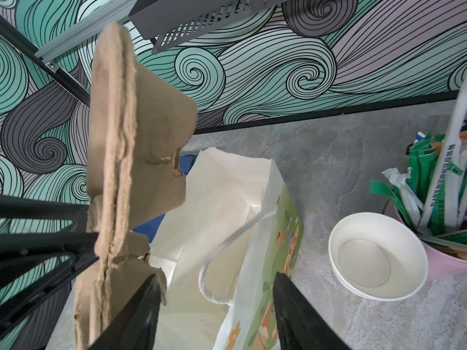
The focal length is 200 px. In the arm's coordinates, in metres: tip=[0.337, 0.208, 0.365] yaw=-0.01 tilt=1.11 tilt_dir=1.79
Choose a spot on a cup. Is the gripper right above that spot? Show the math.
Cup: at (377, 255)
Spot straight below the gripper: (294, 306)
Gap right in the image ~ 0.135 m
Gap up in the image ~ 0.050 m
Image right, in the arm's axes = (cos(yaw), sin(yaw)) = (cos(-0.01), sin(-0.01)) = (1.000, -0.010)
Image up, in the arm's axes = (-sin(yaw), cos(yaw)) = (0.010, 1.000)
Move = gap right * image right + gap up * image up = 0.135 * (1.000, -0.010) + 0.050 * (0.010, 1.000) = (0.136, 0.049) m
New position = tip + move = (0.337, 0.208) + (0.136, 0.049) = (0.473, 0.257) m
Distance to move = sqrt(0.136**2 + 0.049**2) = 0.145 m
Lined up (within 0.02 m)? 0.145 >= 0.02, so no
